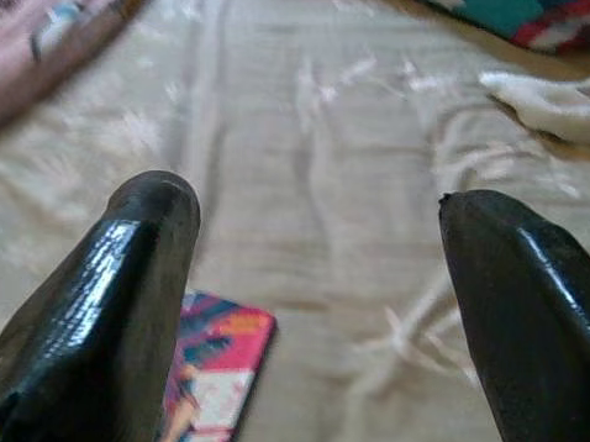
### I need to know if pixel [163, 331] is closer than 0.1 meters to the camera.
yes

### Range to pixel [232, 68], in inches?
That's 25.3 inches.

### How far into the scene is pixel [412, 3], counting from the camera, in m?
0.754 meters.

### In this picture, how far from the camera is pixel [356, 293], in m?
It's roughly 0.421 meters from the lens.

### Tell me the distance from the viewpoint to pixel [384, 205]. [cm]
49.2 centimeters, roughly.

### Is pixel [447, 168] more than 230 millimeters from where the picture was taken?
yes

